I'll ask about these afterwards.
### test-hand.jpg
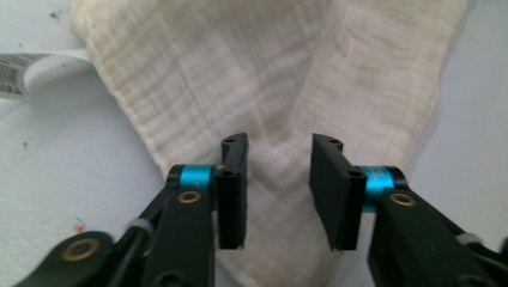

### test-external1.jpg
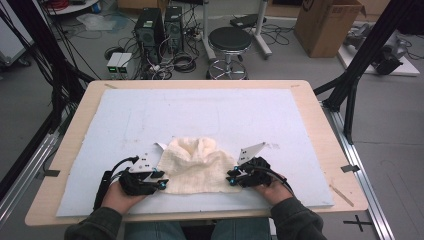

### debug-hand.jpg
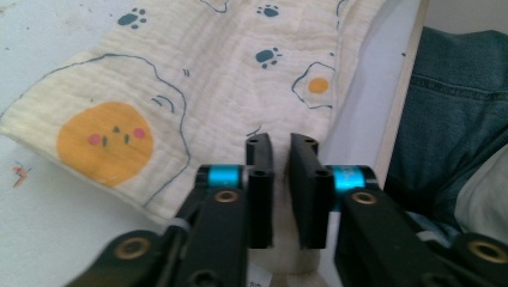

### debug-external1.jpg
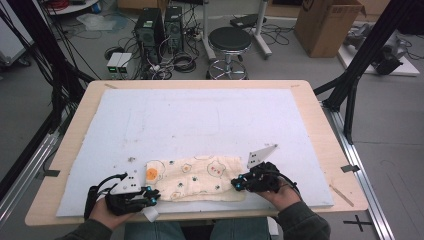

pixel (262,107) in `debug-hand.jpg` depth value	12.7cm
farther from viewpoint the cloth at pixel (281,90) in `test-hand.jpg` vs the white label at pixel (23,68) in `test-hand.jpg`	the white label
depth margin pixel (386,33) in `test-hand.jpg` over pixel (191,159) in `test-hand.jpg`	4.8cm
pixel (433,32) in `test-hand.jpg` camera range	15.3cm
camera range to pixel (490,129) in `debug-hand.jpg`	25.1cm
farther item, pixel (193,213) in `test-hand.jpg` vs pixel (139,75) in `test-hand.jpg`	pixel (139,75) in `test-hand.jpg`
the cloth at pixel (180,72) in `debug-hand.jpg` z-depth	12.7cm
